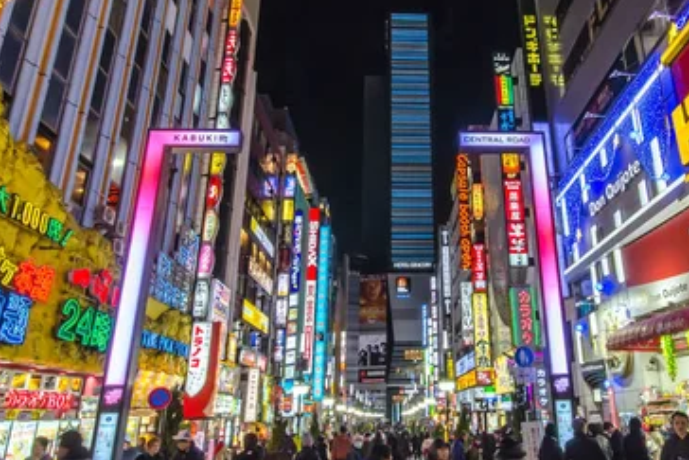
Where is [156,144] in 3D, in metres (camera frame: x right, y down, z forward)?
(-4.59, -2.14, 14.43)

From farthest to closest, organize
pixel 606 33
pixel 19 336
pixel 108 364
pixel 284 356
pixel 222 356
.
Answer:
1. pixel 284 356
2. pixel 222 356
3. pixel 606 33
4. pixel 19 336
5. pixel 108 364

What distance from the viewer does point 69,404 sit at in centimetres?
1905

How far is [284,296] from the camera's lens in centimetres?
4884

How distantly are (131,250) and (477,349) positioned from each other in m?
33.5

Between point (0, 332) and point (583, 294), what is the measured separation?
851 inches

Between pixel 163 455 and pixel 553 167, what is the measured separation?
20.5 metres

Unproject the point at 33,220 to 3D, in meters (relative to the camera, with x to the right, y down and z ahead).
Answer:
(-7.93, -0.30, 15.50)

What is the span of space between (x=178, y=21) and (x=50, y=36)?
37.3ft

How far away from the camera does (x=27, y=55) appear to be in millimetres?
16445

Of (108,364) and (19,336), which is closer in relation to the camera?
(108,364)

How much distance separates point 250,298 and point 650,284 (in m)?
31.0

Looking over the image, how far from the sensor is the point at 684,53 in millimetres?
11424

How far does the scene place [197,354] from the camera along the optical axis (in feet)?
85.5

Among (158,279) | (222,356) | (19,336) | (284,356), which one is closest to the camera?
(19,336)

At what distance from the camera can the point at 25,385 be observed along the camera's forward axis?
56.0ft

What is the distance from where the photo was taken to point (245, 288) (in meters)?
40.1

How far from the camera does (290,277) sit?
167 ft

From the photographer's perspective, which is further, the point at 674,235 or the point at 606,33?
the point at 606,33

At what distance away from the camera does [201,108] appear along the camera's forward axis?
30884 millimetres

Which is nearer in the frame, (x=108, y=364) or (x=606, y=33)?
(x=108, y=364)

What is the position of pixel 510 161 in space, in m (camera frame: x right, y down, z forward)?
(8.91, -3.66, 29.41)

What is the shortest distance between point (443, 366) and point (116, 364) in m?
63.6
